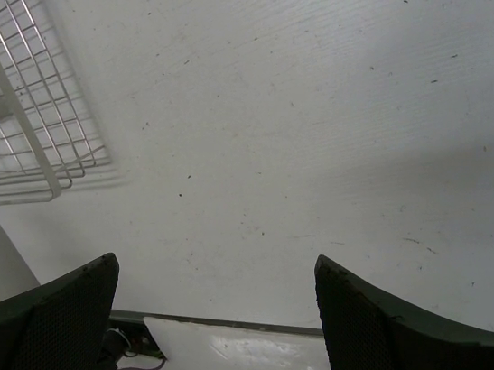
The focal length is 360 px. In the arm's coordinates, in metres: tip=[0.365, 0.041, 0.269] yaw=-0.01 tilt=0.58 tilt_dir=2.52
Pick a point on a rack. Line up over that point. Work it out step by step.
Rack: at (4, 85)
Going straight down, the gripper lands at: (351, 113)
Error right in the picture ≈ -0.365 m
Error up in the picture ≈ 0.009 m
Picture right, in the arm's axes = (cos(yaw), sin(yaw)) = (cos(-0.01), sin(-0.01)) = (1.000, -0.010)
Picture up, in the arm's axes = (-sin(yaw), cos(yaw)) = (0.010, 1.000)
Move = error right · picture right + error up · picture up = -0.365 · (1.000, -0.010) + 0.009 · (0.010, 1.000) = (-0.365, 0.013) m
New position = tip + move = (0.365, 0.041) + (-0.365, 0.013) = (0.000, 0.054) m
Length of the move = √((-0.365)² + 0.013²) = 0.365 m
Lined up before moving (within 0.02 m)? 0.365 ≥ 0.02, so no
